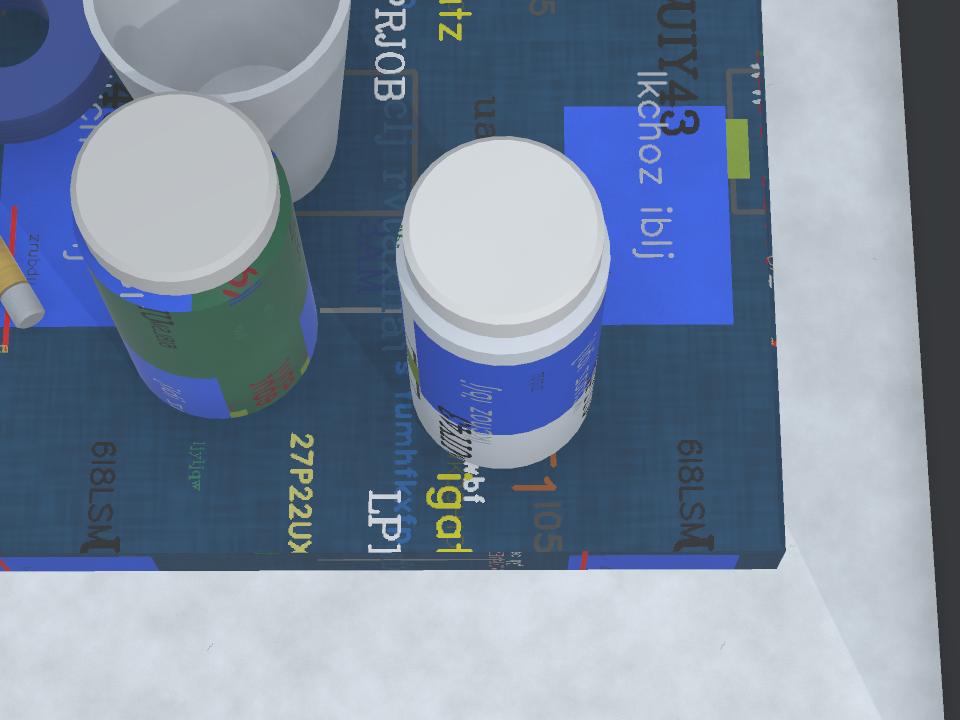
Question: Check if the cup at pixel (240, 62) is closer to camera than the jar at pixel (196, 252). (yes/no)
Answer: no

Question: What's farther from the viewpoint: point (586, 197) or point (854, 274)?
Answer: point (854, 274)

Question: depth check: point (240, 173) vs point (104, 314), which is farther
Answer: point (104, 314)

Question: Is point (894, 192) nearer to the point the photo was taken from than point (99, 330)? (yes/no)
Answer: no

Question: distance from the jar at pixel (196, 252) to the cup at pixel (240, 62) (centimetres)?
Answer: 17.1 cm

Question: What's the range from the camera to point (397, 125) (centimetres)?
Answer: 78.9 cm

